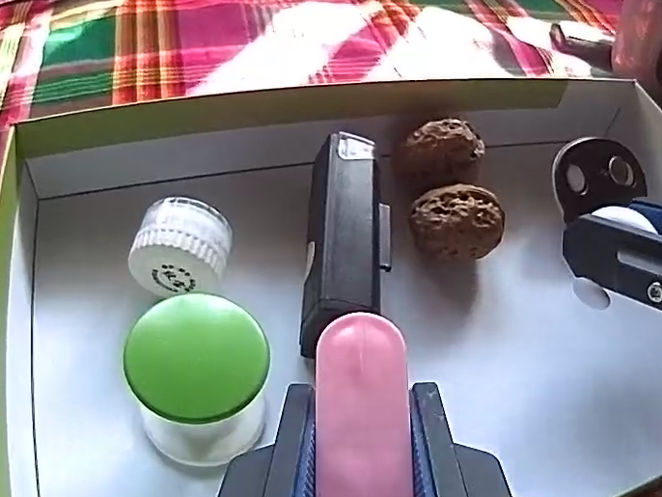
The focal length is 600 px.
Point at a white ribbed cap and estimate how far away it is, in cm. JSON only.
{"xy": [180, 245], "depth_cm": 15.1}
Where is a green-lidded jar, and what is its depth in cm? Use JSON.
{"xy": [197, 354], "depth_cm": 12.8}
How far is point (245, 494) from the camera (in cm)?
8.5
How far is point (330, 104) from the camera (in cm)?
19.5
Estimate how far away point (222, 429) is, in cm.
13.9
